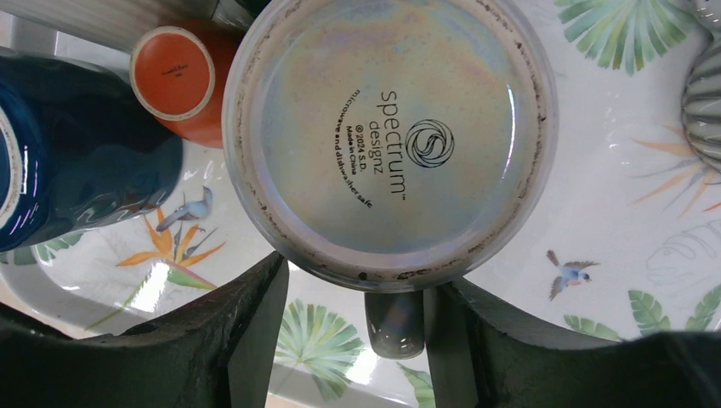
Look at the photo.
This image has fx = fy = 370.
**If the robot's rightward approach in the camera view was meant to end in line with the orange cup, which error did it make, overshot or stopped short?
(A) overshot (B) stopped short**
A

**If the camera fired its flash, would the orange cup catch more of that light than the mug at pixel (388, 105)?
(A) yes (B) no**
B

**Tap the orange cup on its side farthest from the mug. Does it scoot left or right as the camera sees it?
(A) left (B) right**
B

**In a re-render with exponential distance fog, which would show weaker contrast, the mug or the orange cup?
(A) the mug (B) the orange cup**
B

